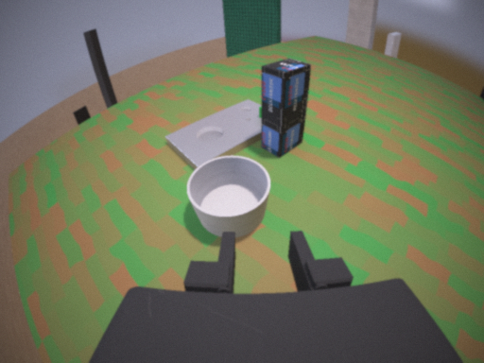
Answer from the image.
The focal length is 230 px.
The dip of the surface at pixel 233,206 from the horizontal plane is 0°.
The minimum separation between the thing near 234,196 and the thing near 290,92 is 57 millimeters.
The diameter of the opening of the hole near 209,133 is 37 millimeters.
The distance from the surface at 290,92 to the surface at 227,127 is 116 millimeters.
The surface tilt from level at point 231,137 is 0°.
